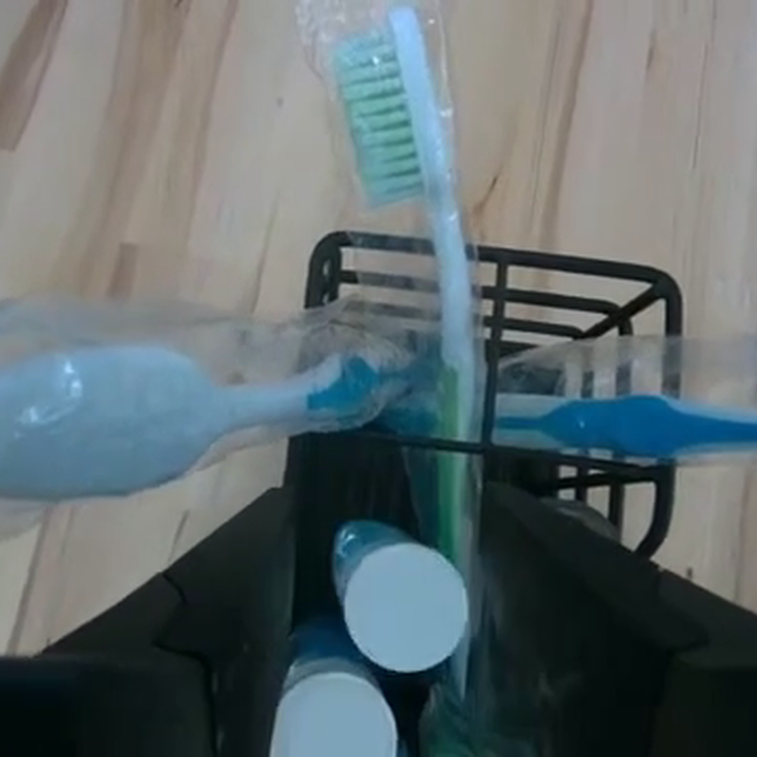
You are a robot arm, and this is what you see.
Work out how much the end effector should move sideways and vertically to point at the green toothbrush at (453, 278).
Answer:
right 13 millimetres and up 30 millimetres
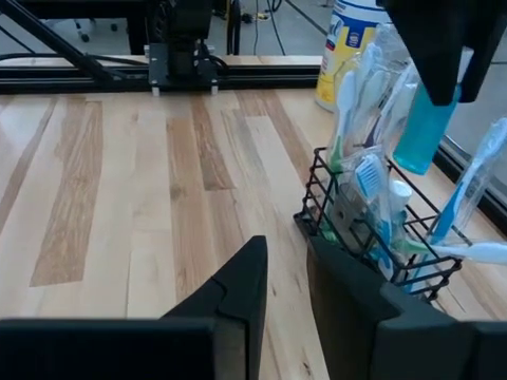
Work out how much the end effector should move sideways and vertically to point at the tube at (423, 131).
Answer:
right 110 millimetres and up 10 millimetres
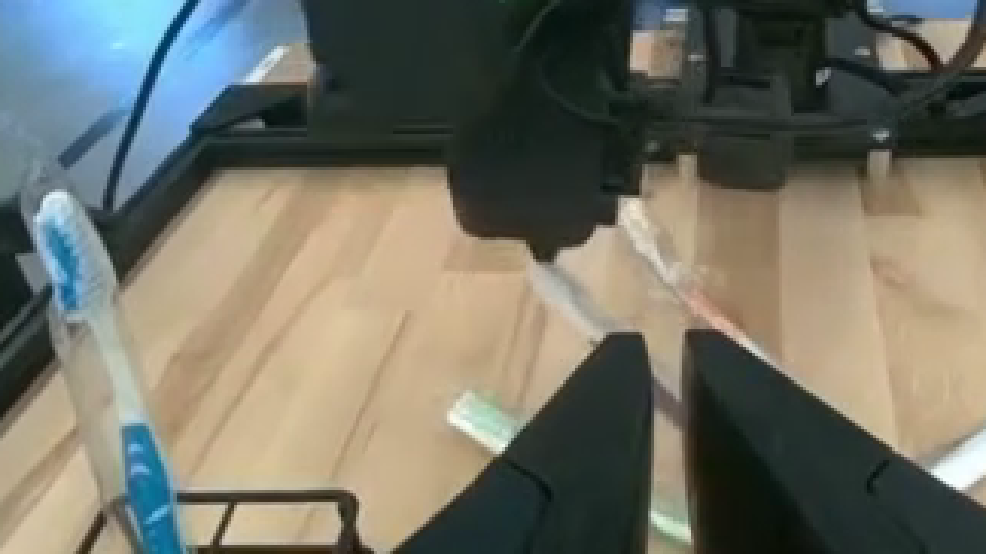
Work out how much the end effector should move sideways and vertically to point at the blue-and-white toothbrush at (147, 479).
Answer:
left 126 millimetres and down 107 millimetres
